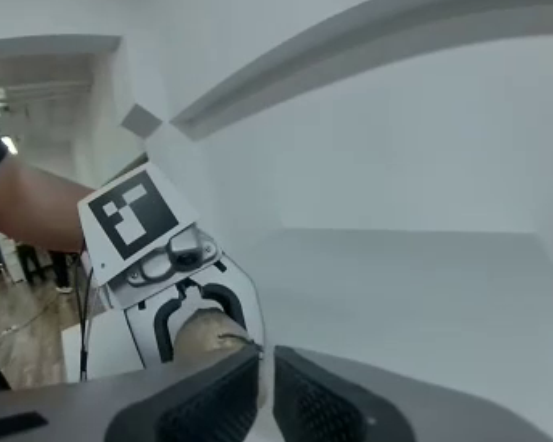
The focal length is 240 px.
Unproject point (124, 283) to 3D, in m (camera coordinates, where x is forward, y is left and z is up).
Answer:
(0.173, 0.124, -0.051)

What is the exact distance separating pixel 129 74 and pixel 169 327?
1713 millimetres

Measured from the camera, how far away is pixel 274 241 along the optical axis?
105.5cm

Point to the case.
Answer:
[209, 333]

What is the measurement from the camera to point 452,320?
357mm

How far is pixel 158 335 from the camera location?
0.580 ft

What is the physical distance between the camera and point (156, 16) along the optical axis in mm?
1232

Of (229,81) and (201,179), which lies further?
(201,179)

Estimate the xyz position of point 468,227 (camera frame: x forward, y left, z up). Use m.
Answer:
(0.714, -0.652, -0.015)

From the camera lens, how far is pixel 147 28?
50.47 inches

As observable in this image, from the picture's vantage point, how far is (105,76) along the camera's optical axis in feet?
7.384

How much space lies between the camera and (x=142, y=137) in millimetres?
1666

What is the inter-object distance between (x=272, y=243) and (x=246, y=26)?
938 mm

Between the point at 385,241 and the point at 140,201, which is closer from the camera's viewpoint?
the point at 140,201

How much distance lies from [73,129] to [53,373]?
5095mm

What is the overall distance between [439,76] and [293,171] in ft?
2.290

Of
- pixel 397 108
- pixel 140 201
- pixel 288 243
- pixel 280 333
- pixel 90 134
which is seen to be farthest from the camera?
pixel 90 134

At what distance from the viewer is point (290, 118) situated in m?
1.059
